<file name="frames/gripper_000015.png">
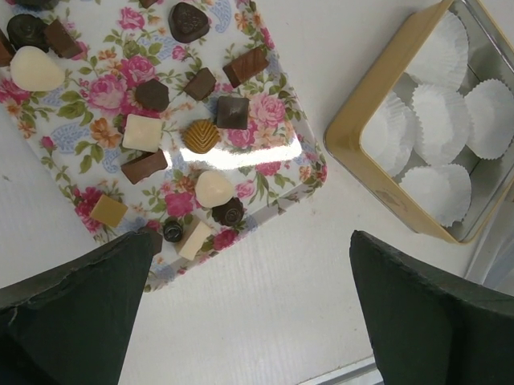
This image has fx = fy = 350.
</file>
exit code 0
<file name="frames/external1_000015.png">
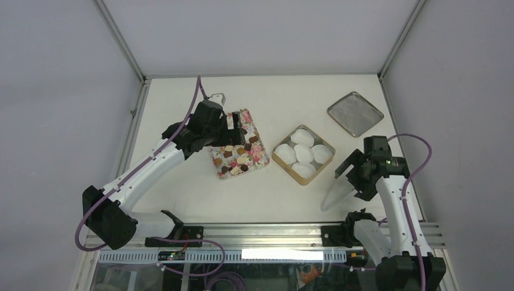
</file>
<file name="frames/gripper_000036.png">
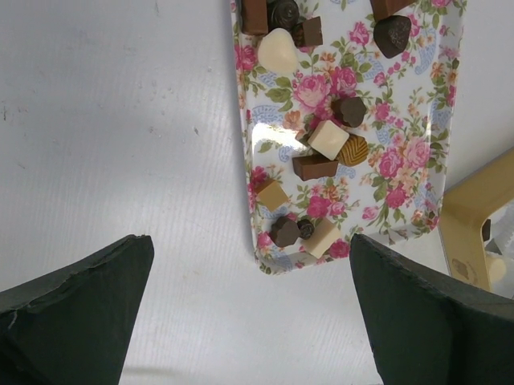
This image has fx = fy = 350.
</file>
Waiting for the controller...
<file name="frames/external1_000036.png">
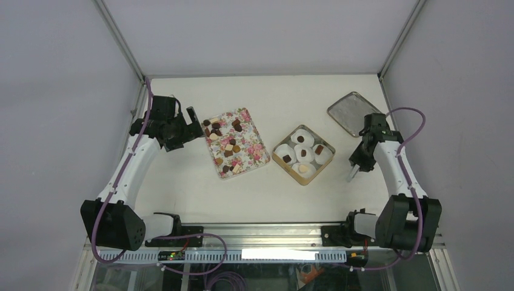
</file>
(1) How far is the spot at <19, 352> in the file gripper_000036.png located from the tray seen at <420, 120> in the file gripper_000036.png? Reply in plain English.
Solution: It comes to 36.5 cm.
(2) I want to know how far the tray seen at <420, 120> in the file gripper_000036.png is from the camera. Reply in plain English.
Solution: 34.7 cm, roughly.
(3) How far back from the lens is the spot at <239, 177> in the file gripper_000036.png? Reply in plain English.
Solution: Its depth is about 30.6 cm.
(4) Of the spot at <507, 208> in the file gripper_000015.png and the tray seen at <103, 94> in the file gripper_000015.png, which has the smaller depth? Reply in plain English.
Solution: the tray seen at <103, 94> in the file gripper_000015.png
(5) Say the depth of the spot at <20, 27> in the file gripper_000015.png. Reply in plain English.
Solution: Estimated at 24.7 cm.
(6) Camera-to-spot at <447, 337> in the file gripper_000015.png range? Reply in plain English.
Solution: Close to 7.7 cm.
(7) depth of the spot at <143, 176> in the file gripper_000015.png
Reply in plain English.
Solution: Roughly 28.0 cm.
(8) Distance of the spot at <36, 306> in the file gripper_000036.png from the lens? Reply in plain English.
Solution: 7.2 cm from the camera.
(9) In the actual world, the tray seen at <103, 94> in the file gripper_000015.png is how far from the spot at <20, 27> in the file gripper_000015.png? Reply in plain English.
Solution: Somewhere around 6.9 cm.
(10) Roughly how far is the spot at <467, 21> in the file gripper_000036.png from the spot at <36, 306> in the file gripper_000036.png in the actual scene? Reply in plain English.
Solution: Just about 40.1 cm.
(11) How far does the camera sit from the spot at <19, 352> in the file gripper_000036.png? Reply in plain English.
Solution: 6.6 cm from the camera.
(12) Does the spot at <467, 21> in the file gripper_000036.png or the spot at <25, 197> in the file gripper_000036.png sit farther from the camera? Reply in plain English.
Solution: The more distant is the spot at <467, 21> in the file gripper_000036.png.
